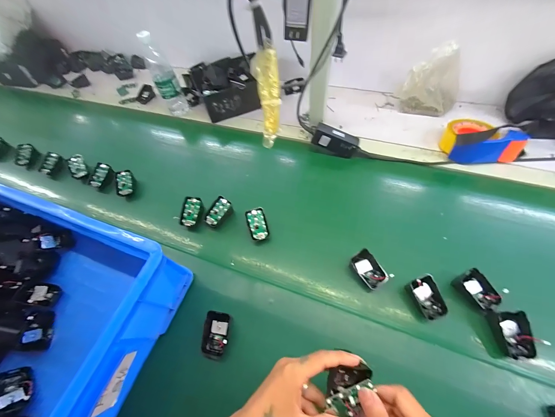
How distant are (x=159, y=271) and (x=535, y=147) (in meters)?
0.902

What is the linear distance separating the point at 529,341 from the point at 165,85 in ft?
3.308

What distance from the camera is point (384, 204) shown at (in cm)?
72.6

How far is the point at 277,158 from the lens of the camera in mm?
681

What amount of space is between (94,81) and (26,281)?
84.4 centimetres

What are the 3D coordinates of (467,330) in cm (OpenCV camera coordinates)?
(31.4, 20.1, 39.4)

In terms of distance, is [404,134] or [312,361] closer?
[312,361]

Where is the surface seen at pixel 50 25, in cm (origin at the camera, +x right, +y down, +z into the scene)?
(-103.7, -83.6, 108.8)

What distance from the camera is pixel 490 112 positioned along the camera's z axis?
26.51 inches

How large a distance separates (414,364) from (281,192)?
0.476 meters

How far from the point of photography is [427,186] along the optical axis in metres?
0.678

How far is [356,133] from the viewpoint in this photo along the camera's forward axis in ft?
2.224

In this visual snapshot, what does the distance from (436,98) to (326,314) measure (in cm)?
63.8

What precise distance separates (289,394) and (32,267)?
0.593 meters

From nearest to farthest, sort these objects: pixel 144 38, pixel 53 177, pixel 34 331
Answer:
pixel 34 331, pixel 144 38, pixel 53 177

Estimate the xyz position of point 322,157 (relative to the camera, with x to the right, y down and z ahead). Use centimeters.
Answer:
(13.3, -15.0, 70.4)

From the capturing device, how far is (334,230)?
73.5 cm

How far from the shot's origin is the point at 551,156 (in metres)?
0.574

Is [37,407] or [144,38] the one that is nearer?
[37,407]

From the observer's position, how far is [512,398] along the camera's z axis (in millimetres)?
361

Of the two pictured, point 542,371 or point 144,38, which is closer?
point 542,371

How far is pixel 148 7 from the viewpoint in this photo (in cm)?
127.9

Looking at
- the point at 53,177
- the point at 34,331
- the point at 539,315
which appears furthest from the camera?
the point at 539,315
